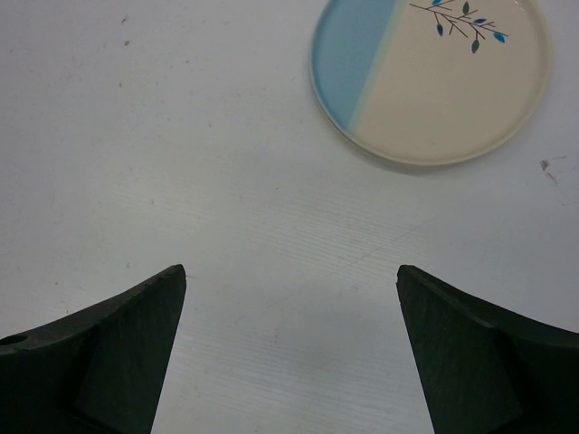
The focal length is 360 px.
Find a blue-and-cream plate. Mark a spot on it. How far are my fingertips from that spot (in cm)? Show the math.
Where the fingertips would meet: at (289, 275), depth ≈ 14.9 cm
Blue-and-cream plate: at (434, 81), depth ≈ 33.1 cm
Ahead = object depth - fingertip depth = 33.1 - 14.9 = 18.2 cm
Right of the fingertips ≈ 13.4 cm
Down from the fingertips ≈ -15.2 cm
Distance = √(ahead² + right² + down²) = √(18.2² + 13.4² + (-15.2)²) = 27.2 cm
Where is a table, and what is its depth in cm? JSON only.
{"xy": [181, 136], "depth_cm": 34.9}
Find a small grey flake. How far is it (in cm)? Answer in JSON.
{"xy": [545, 165], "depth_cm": 31.7}
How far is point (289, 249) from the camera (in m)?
0.325
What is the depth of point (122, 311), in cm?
9.6
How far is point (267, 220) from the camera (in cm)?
33.0
